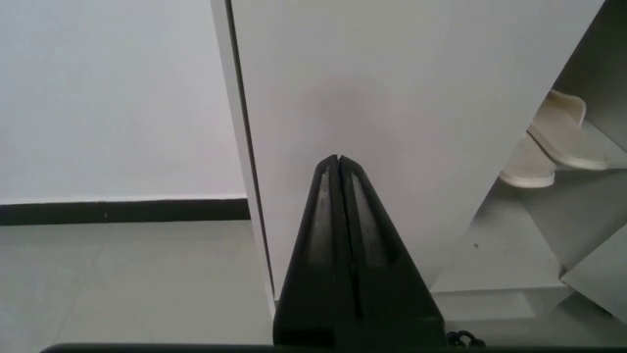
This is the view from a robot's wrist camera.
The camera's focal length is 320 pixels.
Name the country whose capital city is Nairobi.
Kenya
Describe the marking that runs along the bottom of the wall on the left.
a plain black horizontal band
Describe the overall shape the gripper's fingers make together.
a tapered wedge, narrow at the tip
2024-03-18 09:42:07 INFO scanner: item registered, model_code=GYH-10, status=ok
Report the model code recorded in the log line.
GYH-10
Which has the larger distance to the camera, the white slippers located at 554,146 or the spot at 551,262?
spot at 551,262
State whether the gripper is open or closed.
The gripper is closed.
